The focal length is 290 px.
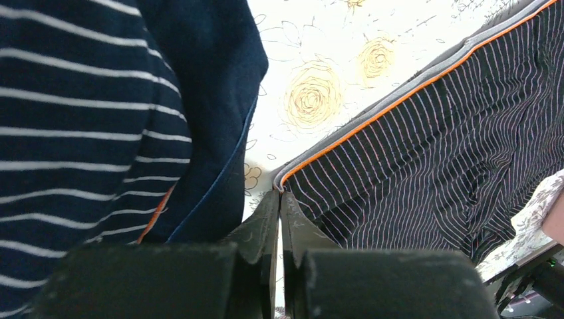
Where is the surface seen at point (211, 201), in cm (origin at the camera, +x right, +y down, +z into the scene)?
(-2.4, 1.3, 9.4)

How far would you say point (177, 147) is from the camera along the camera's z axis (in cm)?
7.8

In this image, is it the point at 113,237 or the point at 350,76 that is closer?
the point at 113,237

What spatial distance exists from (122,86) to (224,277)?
0.045 m

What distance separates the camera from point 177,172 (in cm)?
8.3

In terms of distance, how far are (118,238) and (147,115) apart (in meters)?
0.041

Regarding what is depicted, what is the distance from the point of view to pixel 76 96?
51mm

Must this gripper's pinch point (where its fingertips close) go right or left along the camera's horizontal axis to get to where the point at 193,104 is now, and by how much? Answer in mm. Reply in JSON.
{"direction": "left", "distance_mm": 24}

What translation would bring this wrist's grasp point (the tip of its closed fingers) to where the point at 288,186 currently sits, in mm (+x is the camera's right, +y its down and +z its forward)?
(5, -6, 8)

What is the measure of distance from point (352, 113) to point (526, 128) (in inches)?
7.13

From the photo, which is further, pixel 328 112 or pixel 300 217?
pixel 328 112

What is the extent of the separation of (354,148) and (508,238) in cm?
27.2

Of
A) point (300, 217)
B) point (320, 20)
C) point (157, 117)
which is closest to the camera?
point (157, 117)

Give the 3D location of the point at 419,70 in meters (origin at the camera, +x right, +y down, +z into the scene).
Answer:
(0.081, -0.055, 0.169)

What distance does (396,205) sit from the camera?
20.3 cm

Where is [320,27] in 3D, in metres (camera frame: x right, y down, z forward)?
(0.017, -0.062, 0.130)

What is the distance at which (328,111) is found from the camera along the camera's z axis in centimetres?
15.3

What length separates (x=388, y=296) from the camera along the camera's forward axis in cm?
3.0

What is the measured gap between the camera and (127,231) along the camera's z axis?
0.272 feet

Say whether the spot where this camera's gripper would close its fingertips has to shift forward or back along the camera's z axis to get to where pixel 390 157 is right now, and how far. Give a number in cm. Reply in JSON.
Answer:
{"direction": "forward", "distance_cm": 3.2}

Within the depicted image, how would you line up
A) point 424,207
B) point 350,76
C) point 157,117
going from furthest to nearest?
point 424,207, point 350,76, point 157,117

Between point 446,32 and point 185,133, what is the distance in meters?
0.163

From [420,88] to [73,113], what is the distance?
0.172 m

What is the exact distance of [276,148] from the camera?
0.149m

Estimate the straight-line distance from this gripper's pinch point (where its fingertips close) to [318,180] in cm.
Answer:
2.9

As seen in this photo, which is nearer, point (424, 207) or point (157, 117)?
point (157, 117)

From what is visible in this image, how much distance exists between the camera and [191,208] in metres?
0.092
